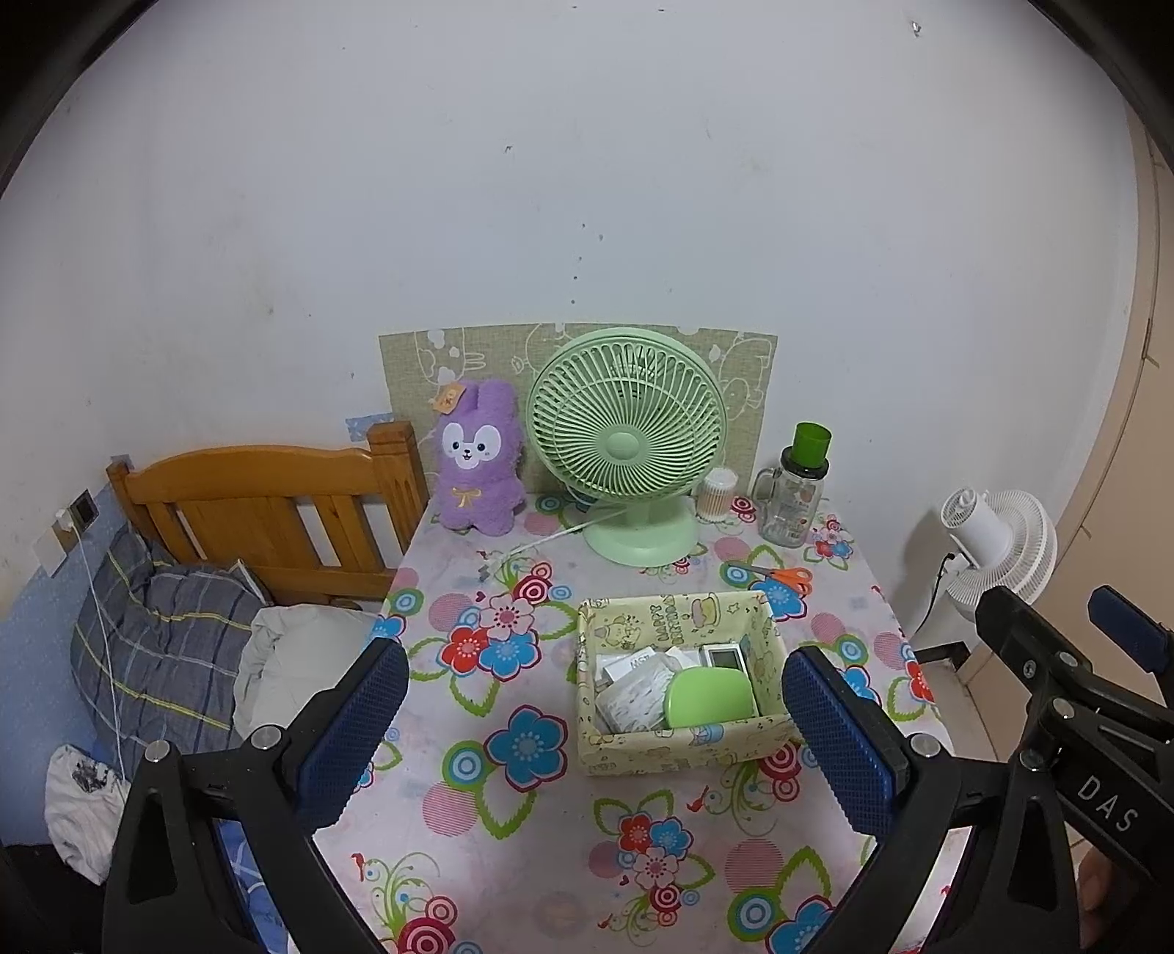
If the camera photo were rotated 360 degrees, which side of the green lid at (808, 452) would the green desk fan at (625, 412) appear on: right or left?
left

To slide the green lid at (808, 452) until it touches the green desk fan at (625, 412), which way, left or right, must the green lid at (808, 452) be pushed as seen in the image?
left

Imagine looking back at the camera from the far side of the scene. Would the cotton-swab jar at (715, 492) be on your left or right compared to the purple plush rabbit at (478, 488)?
left

